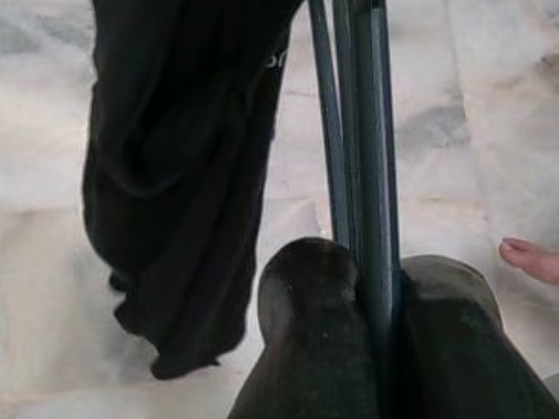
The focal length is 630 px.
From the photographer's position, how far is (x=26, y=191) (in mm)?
850

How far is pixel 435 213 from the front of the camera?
3.060 ft

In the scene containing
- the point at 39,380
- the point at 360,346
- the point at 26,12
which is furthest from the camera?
the point at 26,12

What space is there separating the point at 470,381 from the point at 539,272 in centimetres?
79.2

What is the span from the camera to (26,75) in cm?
92.7

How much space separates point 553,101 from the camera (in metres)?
1.078

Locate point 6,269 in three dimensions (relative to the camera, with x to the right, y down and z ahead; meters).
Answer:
(-0.341, 0.077, 0.800)

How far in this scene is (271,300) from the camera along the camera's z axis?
0.080 meters

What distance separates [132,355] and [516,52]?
83.8cm

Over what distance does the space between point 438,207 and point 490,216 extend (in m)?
0.088

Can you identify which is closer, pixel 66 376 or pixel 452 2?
pixel 66 376

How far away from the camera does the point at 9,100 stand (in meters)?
0.906

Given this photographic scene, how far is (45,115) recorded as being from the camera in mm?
904

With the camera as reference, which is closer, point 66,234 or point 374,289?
point 374,289

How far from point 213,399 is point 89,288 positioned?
213mm

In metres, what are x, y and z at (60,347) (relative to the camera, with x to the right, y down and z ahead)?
(-0.266, 0.170, 0.769)

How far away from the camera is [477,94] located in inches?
41.33
